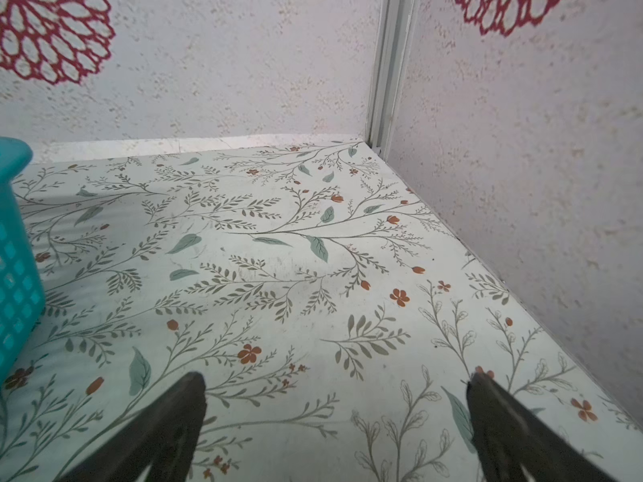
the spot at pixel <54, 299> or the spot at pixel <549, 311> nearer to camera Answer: Between the spot at pixel <549, 311> and the spot at pixel <54, 299>, the nearer to the camera turns out to be the spot at pixel <54, 299>.
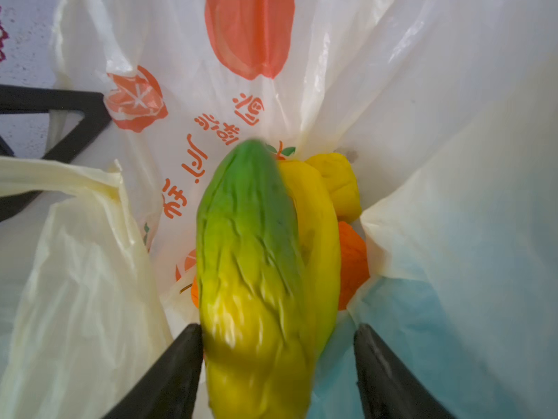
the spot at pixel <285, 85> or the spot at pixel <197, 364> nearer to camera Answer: Between the spot at pixel <197, 364> and the spot at pixel <285, 85>, the nearer to the camera turns out to be the spot at pixel <197, 364>.
